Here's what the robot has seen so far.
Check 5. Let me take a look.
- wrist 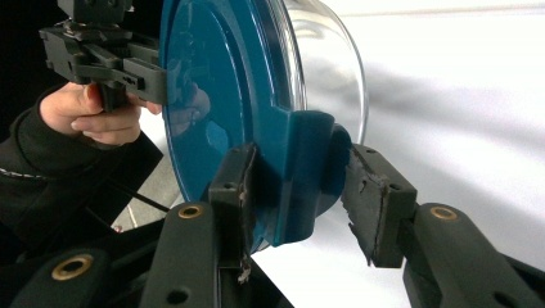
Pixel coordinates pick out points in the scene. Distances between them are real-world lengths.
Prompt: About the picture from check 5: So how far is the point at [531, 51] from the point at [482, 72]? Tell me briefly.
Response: roughly 2.6 cm

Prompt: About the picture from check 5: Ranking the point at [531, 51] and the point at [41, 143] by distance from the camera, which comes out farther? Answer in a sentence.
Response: The point at [41, 143] lies farther out.

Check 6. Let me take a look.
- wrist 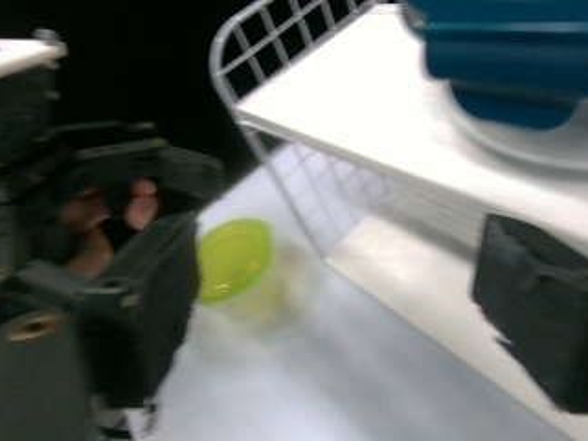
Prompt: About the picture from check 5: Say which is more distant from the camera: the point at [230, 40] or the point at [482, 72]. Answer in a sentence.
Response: The farther one is the point at [482, 72].

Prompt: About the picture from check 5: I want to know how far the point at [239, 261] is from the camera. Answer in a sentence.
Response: I'd say 7.0 cm.

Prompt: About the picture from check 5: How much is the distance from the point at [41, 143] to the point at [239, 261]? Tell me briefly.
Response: About 32.1 cm apart.

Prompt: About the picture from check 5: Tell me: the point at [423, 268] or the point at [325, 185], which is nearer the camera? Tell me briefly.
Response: Looks like the point at [423, 268].

